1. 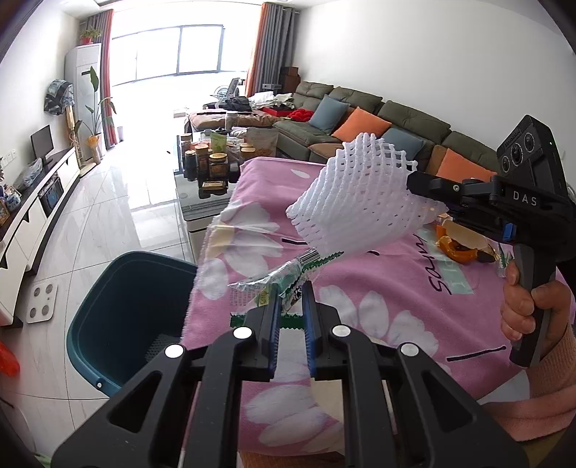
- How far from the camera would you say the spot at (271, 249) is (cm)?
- 24.3 centimeters
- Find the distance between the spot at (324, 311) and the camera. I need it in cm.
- 9.2 centimeters
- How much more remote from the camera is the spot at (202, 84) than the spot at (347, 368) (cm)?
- 346.9 centimeters
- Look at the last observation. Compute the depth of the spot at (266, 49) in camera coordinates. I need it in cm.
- 262.6 centimeters
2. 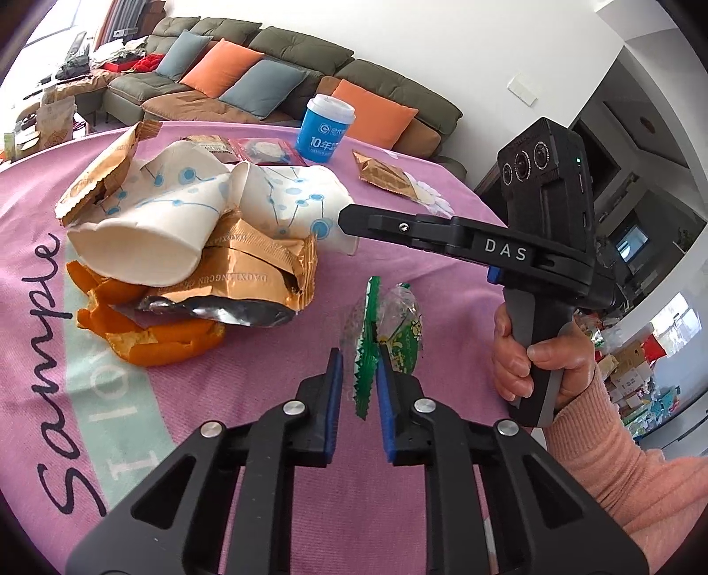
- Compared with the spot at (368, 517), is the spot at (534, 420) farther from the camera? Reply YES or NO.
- YES
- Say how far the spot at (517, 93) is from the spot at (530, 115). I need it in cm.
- 15.6 centimeters
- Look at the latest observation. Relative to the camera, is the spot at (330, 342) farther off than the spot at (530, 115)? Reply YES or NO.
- NO
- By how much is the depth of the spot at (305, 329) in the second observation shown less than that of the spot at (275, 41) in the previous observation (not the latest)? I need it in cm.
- 242.0 centimeters
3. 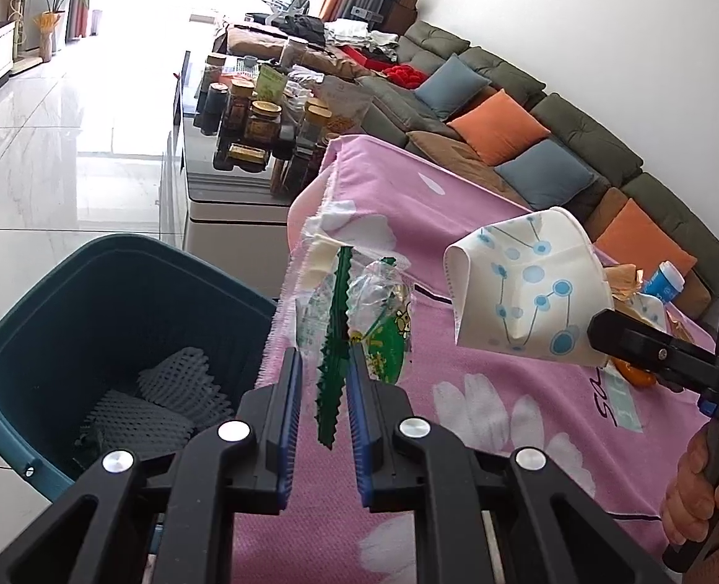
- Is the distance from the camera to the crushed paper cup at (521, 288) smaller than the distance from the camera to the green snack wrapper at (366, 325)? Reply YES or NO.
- NO
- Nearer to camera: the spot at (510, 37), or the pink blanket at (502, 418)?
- the pink blanket at (502, 418)
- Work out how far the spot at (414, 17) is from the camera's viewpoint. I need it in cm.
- 280.9 centimeters
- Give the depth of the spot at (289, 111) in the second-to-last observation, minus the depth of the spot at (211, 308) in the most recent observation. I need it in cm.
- 92.6 centimeters
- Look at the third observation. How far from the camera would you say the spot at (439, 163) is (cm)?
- 157.1 centimeters
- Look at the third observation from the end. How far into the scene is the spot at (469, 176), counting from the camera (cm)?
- 109.4 centimeters
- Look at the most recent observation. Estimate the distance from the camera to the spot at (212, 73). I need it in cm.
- 107.0 centimeters
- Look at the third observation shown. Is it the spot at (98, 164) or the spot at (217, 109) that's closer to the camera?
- the spot at (217, 109)
